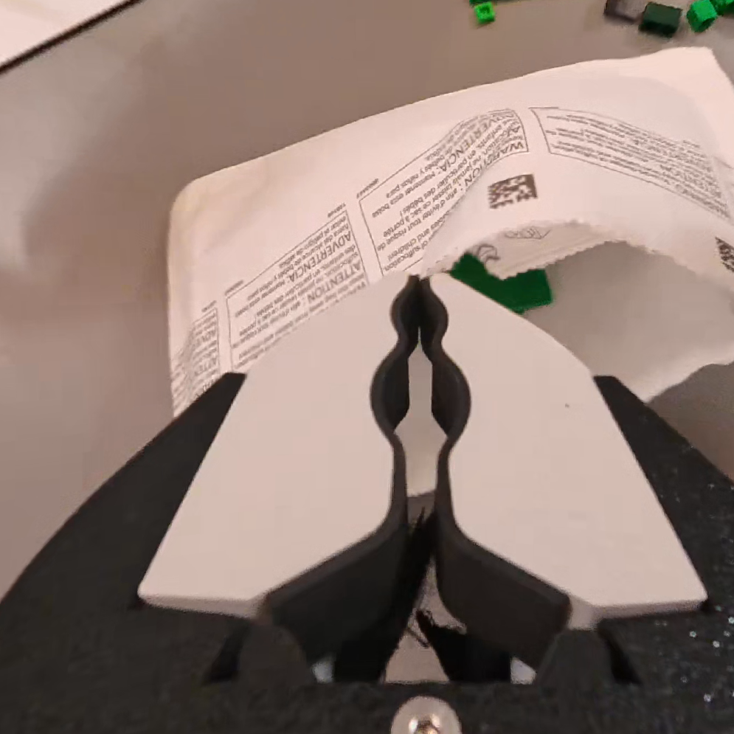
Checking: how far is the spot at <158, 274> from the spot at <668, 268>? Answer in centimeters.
Just about 21.1 cm.
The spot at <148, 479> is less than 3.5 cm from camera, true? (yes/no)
No.
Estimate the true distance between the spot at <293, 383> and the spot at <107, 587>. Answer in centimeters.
About 3.8 cm.
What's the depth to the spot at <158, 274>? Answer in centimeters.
26.5 cm or so.
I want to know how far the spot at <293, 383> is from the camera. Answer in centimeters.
About 9.7 cm from the camera.
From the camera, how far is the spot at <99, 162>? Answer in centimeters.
Approximately 27.5 cm.
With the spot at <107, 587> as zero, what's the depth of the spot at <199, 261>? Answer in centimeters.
Roughly 18.6 cm farther from the camera.
